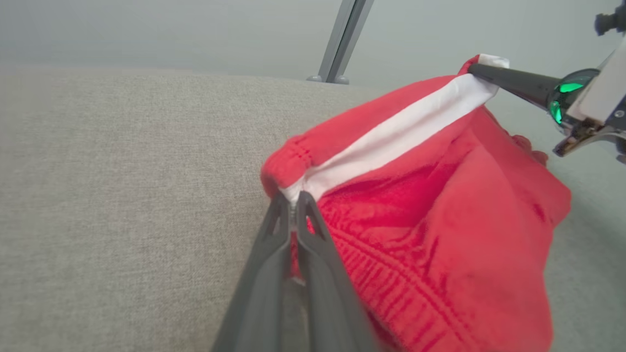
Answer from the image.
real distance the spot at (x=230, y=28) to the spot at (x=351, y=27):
25.3 centimetres
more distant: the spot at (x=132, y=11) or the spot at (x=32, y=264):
the spot at (x=132, y=11)
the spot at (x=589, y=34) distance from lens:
80.0 centimetres
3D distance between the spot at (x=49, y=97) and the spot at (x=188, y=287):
17.3 centimetres
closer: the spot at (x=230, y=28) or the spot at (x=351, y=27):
the spot at (x=230, y=28)
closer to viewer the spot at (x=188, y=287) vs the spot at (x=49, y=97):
the spot at (x=188, y=287)
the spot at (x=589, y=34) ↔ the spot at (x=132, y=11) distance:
118.6 centimetres
